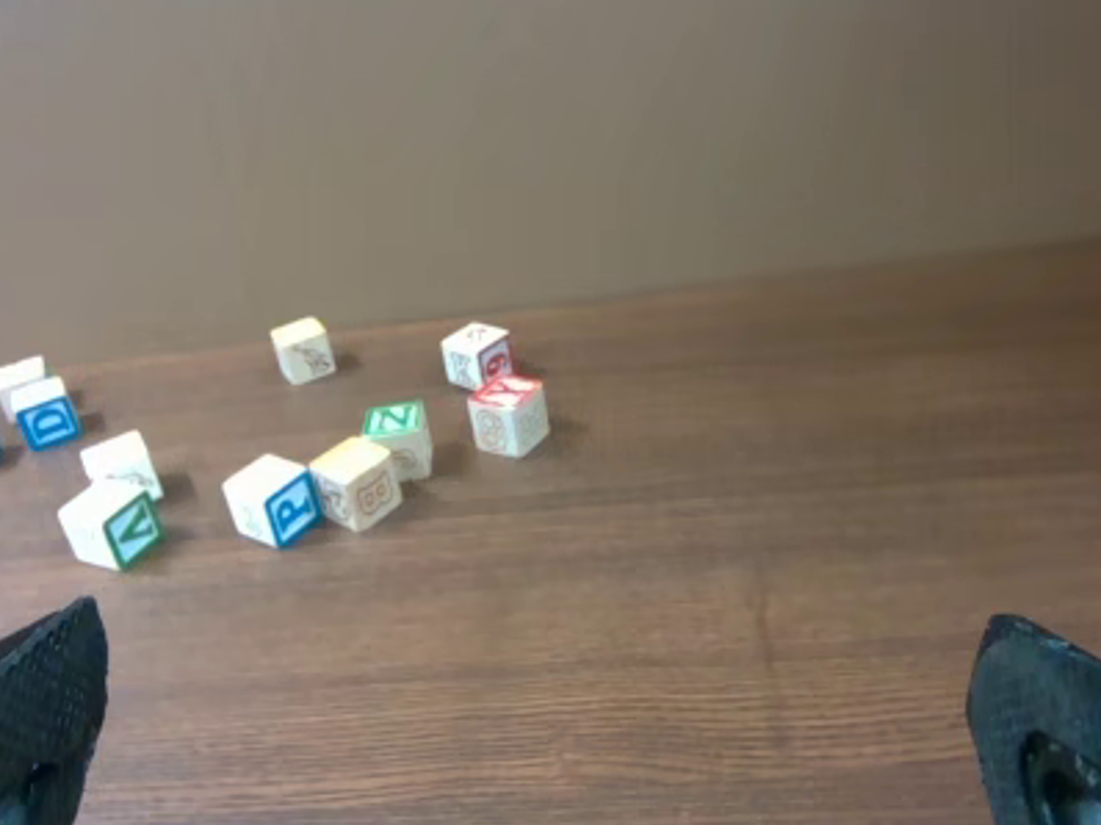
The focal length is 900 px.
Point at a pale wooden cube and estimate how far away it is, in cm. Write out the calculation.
Location: (355, 469)
Edges: (343, 441), (371, 525)
Span in the image = √((371 − 343)² + (525 − 441)²) = 89 px
Actual span ≈ 4.3 cm
Distance from the camera = focal length × actual span / span in the image = 900 × 4.3 / 89 = 43.5 cm
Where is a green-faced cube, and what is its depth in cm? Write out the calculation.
Location: (396, 427)
Edges: (390, 404), (405, 480)
Span in the image = √((405 − 390)² + (480 − 404)²) = 77 px
Actual span ≈ 4.0 cm
Distance from the camera = focal length × actual span / span in the image = 900 × 4.0 / 77 = 46.8 cm
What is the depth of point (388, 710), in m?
0.329
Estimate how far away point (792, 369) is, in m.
0.509
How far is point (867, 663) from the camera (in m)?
0.318
